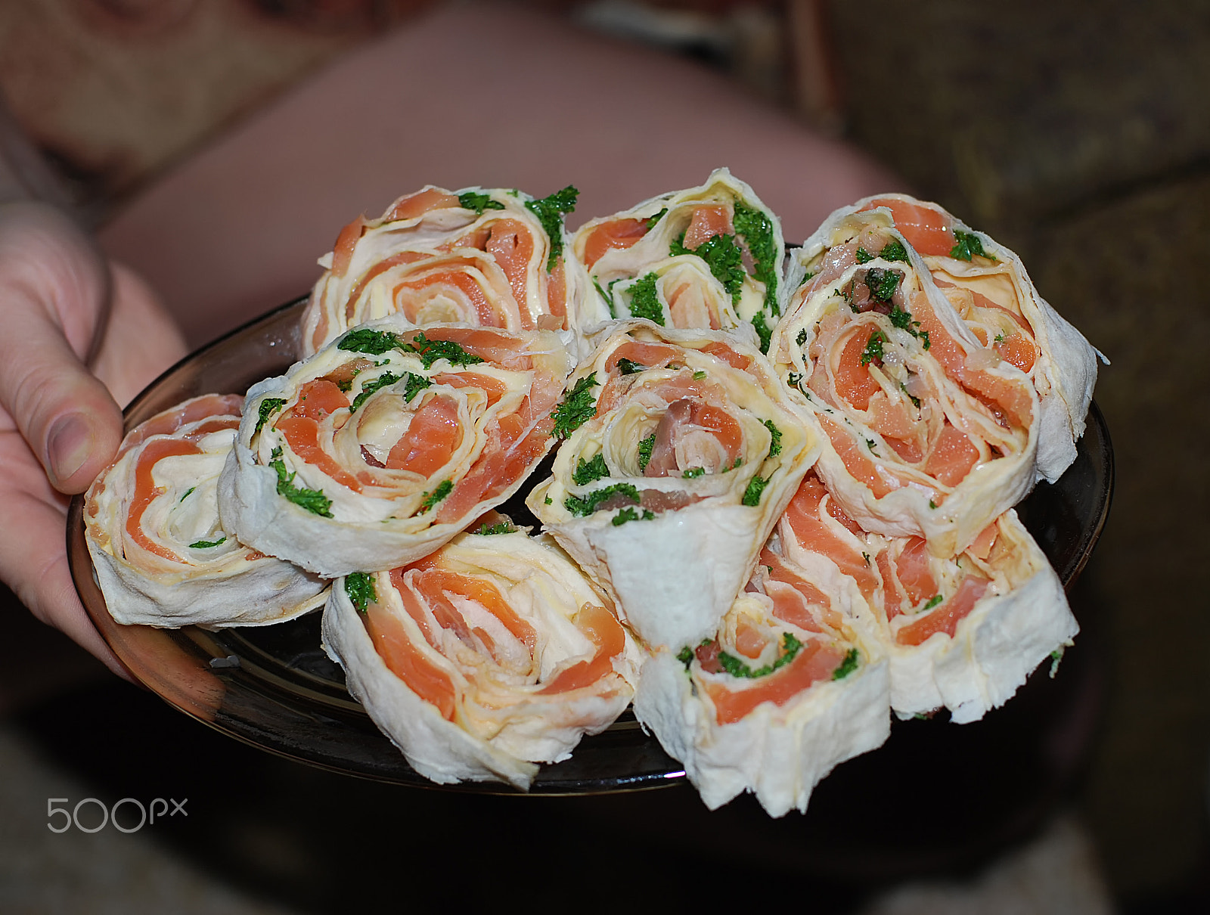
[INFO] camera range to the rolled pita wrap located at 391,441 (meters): 0.36
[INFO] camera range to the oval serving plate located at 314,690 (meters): 0.36
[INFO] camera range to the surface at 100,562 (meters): 0.37
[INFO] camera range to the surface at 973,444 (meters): 0.35
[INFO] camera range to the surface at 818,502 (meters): 0.36
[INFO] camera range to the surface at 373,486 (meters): 0.34
